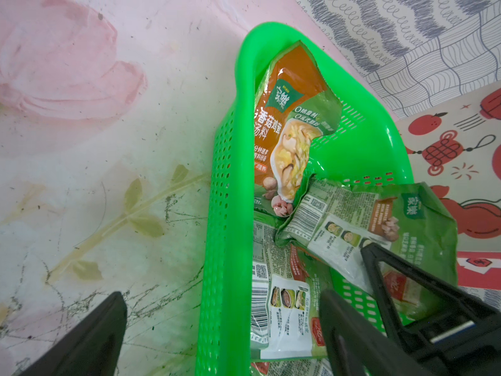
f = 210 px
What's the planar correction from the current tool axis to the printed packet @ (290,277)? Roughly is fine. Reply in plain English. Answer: Aligning the claw with the printed packet @ (290,277) in the end effector's frame takes 7 cm to the right and 9 cm down.
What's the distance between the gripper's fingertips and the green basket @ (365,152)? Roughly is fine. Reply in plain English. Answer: The distance separating the green basket @ (365,152) from the fingertips is 27 cm.
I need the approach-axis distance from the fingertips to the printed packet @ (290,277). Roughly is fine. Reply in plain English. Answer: For the fingertips to be even with the printed packet @ (290,277), the arm must advance 9 cm.
